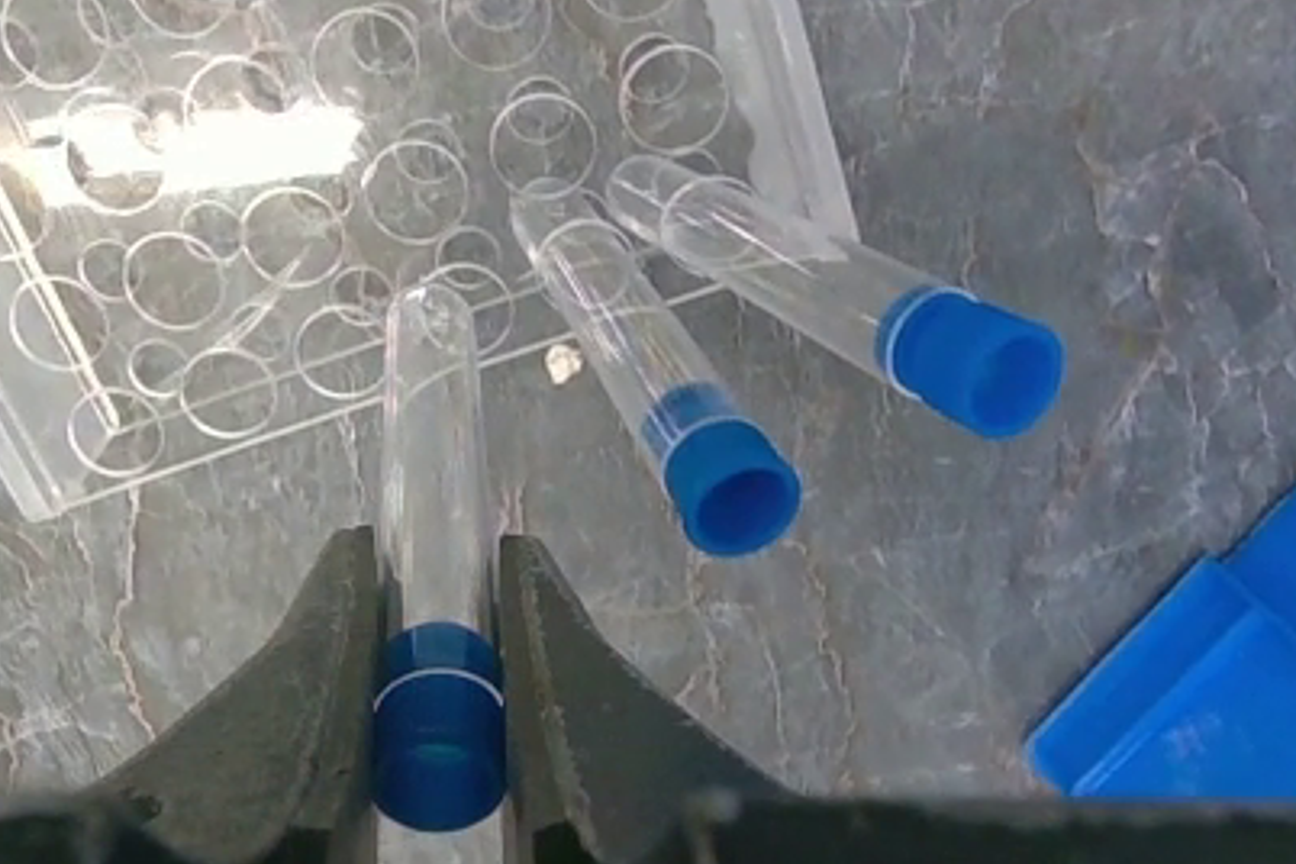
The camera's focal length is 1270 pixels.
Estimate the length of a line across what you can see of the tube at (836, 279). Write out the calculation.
Real size ~ 1.3 cm
Edges: (809, 338), (854, 241)
Size in the image = sqrt((854 - 809)**2 + (338 - 241)**2) = 107 px
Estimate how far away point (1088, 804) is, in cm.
3.4
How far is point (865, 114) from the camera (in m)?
0.204
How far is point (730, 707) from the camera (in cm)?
25.0
